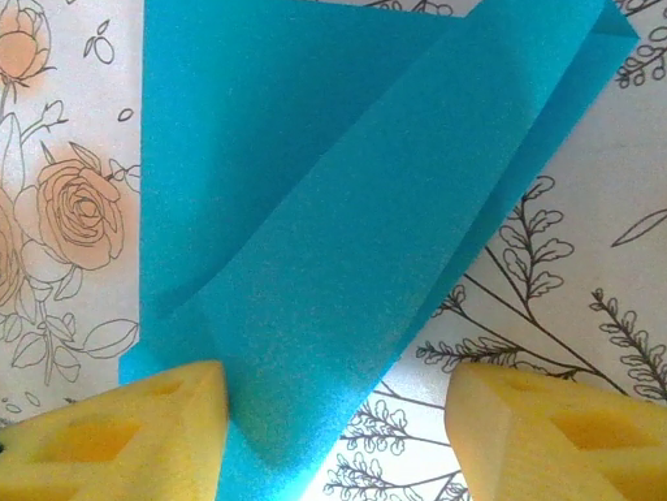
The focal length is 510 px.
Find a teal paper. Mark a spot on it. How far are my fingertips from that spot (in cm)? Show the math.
Where the fingertips would meet: pixel (347, 384), depth: about 9.3 cm
Teal paper: pixel (338, 152), depth: about 8.1 cm
Forward = object depth - fingertip depth = 8.1 - 9.3 = -1.2 cm
Right of the fingertips: about -0.1 cm
Down from the fingertips: about -4.2 cm
Total distance = sqrt(forward^2 + right^2 + down^2) = sqrt((-1.2)^2 + (-0.1)^2 + (-4.2)^2) = 4.4 cm
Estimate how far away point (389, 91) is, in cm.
7.7
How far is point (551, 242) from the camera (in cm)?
7.9
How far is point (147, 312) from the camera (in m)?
0.112
